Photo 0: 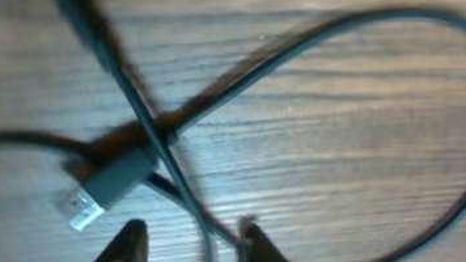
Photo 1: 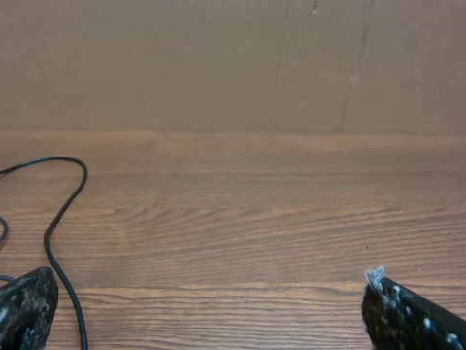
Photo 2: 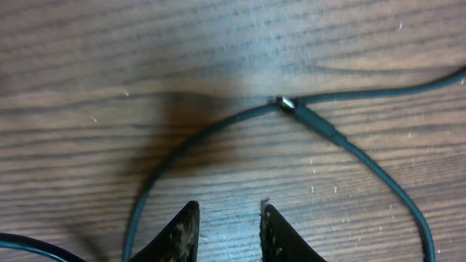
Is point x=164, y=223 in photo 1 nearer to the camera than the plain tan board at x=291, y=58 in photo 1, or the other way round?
point x=164, y=223 in photo 1

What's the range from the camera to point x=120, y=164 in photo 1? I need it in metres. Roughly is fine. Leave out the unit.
0.48

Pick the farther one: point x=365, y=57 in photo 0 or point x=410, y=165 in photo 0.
point x=410, y=165 in photo 0

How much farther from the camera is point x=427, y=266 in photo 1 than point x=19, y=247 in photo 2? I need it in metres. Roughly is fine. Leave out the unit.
0.24

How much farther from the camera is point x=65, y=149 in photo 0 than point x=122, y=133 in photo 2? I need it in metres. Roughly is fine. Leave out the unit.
0.04

